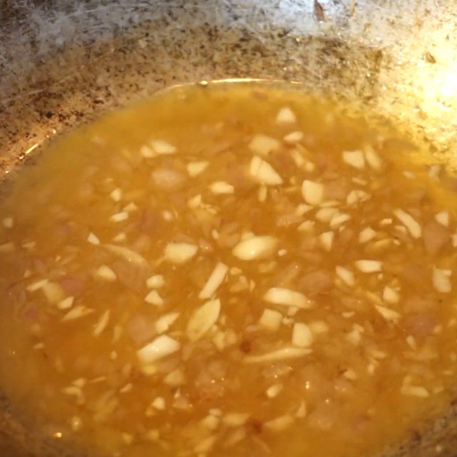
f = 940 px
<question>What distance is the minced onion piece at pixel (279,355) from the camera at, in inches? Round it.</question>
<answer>The depth is 9 in.</answer>
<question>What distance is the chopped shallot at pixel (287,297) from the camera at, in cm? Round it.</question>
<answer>Roughly 22 cm from the viewpoint.</answer>
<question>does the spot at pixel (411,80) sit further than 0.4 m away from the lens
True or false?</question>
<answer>False.</answer>
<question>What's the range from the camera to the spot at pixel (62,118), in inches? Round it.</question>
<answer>Maybe 10 in.</answer>
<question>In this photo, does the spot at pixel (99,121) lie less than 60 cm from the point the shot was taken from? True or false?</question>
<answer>True.</answer>
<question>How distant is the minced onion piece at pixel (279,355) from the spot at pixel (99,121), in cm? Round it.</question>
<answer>That's roughly 9 cm.</answer>
